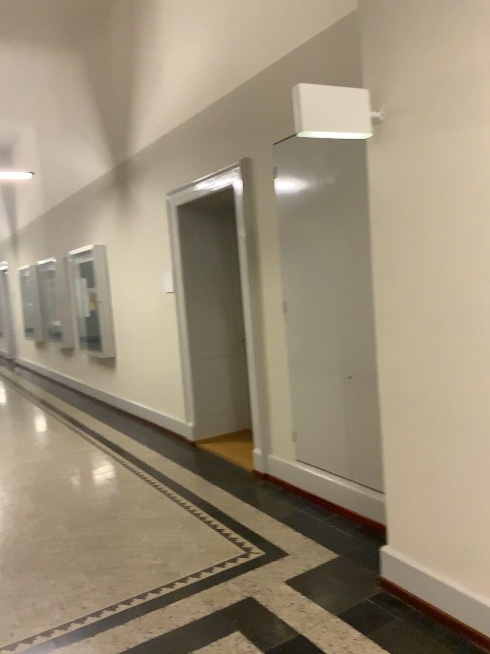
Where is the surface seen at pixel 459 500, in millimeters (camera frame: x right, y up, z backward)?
(905, -759, -2289)

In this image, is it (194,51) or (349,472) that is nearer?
(349,472)

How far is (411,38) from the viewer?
89.6 inches

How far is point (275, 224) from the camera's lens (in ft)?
13.1

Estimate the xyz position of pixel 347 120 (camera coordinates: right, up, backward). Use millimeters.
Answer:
(433, 836, -2285)

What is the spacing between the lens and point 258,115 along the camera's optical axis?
4.05 m

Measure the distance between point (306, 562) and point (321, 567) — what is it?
0.10 m

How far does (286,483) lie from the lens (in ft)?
13.6

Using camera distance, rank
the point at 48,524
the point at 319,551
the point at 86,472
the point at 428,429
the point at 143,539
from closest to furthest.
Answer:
the point at 428,429 < the point at 319,551 < the point at 143,539 < the point at 48,524 < the point at 86,472

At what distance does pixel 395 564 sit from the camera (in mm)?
2637

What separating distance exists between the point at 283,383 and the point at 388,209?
195 cm

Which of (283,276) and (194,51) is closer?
(283,276)

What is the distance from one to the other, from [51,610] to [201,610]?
0.77m

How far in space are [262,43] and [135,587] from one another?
3.59 meters

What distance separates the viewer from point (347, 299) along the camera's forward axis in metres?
3.40

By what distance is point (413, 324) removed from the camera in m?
2.42

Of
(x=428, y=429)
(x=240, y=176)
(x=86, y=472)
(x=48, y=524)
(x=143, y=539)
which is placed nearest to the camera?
(x=428, y=429)

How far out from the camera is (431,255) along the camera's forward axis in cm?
229

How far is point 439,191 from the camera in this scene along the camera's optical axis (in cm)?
222

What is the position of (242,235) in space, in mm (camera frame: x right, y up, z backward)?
(-11, 674, -4340)

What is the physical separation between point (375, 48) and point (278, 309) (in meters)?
2.01

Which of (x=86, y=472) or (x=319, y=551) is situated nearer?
(x=319, y=551)

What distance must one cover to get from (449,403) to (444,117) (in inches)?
45.7
